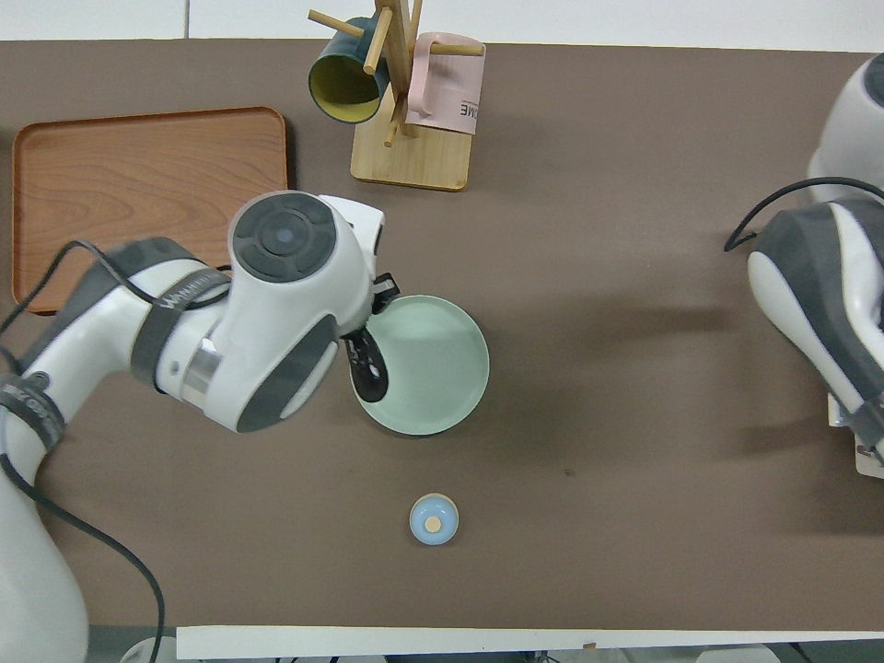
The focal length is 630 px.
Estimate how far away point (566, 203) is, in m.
0.875
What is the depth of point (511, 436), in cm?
84.3
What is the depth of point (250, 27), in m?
0.889
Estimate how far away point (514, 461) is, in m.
0.838
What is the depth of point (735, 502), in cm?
83.9
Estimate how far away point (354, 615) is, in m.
0.817
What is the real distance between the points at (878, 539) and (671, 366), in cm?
35.5
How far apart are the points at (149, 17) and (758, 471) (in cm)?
105.4
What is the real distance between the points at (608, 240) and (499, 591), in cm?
49.4
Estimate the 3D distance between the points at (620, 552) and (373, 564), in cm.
32.6
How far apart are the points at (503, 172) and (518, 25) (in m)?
0.215
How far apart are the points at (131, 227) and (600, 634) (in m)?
0.830
